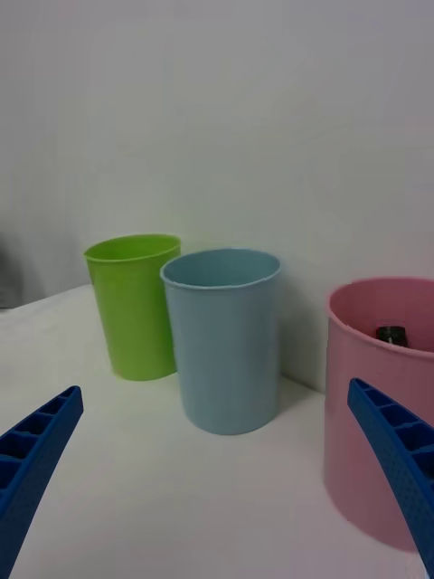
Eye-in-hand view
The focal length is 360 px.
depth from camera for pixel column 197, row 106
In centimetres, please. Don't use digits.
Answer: Fifty-six centimetres.
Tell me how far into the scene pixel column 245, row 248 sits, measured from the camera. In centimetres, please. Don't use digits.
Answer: Fifty-four centimetres.
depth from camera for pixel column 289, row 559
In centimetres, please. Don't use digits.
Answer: Thirty-three centimetres.
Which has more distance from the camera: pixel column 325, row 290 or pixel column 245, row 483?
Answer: Pixel column 325, row 290.
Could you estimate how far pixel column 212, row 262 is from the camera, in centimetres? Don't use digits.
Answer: Fifty-five centimetres.
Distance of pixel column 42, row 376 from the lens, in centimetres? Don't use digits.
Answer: Sixty-five centimetres.
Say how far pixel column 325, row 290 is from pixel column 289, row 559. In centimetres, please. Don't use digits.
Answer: Thirty-two centimetres.
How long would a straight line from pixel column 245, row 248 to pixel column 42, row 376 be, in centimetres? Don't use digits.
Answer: Forty-four centimetres.
